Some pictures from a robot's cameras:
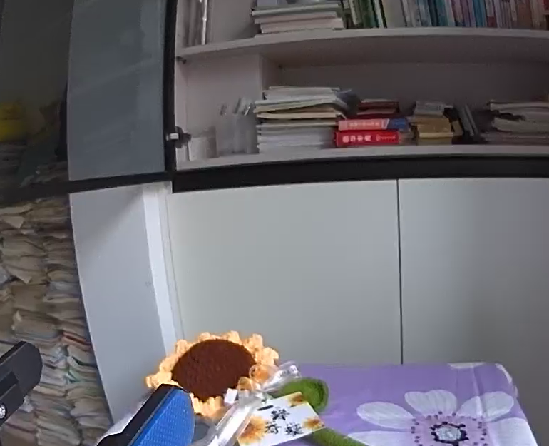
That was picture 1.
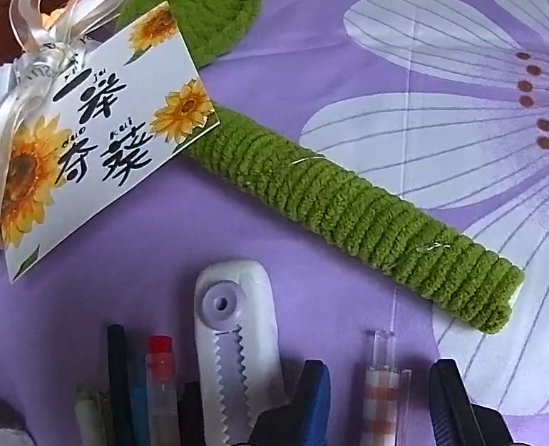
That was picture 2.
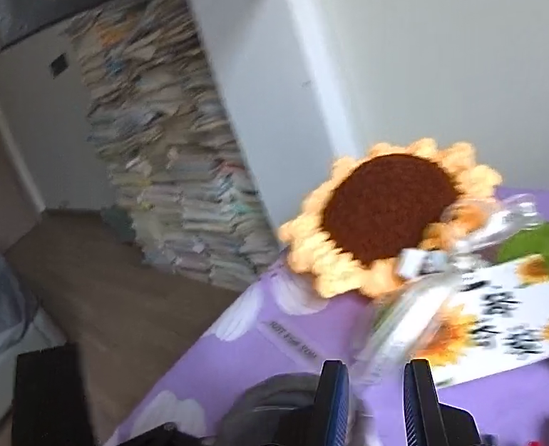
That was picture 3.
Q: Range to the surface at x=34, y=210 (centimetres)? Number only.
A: 351.8
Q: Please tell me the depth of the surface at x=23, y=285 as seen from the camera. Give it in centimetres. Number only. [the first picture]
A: 121.9
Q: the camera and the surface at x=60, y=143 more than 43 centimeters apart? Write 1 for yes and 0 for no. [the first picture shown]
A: 1
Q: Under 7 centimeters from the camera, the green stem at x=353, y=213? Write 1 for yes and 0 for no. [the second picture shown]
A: 0
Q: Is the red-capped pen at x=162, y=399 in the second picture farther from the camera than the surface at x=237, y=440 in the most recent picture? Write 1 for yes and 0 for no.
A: 0
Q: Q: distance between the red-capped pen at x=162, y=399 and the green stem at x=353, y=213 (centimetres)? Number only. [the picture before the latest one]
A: 8.0
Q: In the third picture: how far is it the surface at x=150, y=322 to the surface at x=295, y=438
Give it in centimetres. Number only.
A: 145.3
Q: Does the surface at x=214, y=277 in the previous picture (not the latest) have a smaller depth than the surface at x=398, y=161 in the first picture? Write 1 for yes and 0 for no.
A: 1
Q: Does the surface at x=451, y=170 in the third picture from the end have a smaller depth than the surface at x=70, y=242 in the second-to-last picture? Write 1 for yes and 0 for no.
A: 0
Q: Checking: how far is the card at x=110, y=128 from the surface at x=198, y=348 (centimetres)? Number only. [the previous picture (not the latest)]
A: 9.2
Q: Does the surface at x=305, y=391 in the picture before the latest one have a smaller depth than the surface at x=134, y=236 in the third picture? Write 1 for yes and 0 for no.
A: 1
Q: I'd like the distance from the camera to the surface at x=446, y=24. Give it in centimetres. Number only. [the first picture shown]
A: 92.2
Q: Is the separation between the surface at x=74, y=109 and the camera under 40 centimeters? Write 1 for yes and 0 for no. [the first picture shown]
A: 0
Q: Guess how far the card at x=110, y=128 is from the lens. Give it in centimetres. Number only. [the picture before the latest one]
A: 16.3
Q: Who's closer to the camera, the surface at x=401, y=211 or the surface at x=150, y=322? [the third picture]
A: surface at x=401, y=211
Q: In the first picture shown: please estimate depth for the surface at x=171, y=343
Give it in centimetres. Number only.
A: 100.4
